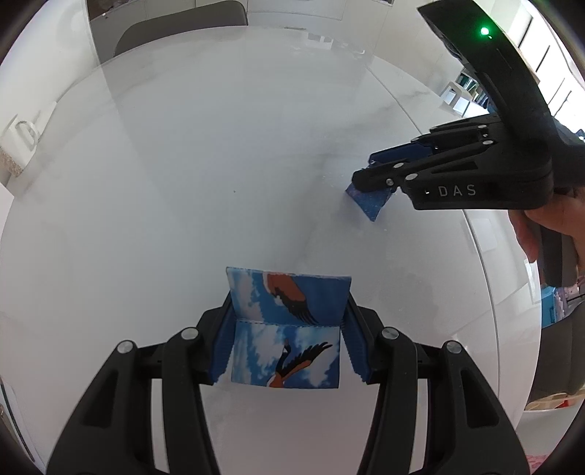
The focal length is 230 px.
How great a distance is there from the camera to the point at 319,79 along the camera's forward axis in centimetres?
27.4

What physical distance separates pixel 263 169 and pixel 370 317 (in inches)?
5.74

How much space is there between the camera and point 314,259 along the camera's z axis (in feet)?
0.518

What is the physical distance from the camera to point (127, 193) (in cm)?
16.2

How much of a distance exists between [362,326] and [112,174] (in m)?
0.245

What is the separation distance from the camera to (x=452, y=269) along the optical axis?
0.553ft

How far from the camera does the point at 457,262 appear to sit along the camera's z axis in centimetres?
17.3

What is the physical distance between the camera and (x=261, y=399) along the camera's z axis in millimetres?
115

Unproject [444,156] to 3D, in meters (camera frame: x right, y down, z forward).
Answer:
(0.103, -0.054, 0.115)

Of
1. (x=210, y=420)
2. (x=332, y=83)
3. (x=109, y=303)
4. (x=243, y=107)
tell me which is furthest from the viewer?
(x=332, y=83)

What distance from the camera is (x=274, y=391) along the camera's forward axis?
0.387ft

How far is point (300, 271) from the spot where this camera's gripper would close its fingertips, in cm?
2.7

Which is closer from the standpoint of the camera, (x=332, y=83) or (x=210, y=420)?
(x=210, y=420)

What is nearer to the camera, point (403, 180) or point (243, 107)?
point (403, 180)

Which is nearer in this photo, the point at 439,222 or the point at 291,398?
the point at 291,398

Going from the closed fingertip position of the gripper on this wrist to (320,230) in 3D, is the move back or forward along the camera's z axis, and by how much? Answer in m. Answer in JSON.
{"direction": "forward", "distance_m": 0.037}

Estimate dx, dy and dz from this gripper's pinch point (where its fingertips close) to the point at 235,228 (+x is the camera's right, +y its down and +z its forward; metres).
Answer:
(-0.038, -0.042, 0.030)

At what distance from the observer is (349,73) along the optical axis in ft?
0.999

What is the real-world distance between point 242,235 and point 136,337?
109 mm

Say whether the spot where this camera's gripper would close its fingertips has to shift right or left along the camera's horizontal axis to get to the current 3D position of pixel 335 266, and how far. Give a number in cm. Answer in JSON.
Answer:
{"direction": "right", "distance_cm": 3.4}

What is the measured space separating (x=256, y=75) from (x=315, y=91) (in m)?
0.091

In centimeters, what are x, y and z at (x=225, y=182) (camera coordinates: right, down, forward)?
(-5.1, -4.6, 17.6)

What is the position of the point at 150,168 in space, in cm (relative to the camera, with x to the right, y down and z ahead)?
(-12.9, -6.6, 17.5)

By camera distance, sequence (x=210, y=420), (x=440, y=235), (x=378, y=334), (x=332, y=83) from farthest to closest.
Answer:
(x=332, y=83) → (x=440, y=235) → (x=210, y=420) → (x=378, y=334)

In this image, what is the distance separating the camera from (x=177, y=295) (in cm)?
13.5

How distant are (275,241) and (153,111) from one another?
9.21 inches

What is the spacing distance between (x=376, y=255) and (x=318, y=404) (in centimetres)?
11.7
